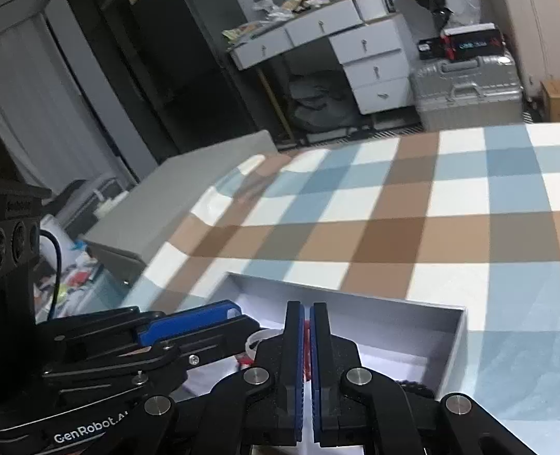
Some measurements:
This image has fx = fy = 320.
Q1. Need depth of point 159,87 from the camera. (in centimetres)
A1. 220.5 cm

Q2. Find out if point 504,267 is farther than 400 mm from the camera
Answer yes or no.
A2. No

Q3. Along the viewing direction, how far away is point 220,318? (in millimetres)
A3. 169 mm

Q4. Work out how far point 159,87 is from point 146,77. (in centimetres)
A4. 16.3 cm

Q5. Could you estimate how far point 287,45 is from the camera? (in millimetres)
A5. 1510 mm

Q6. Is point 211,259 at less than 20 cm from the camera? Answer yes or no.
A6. No

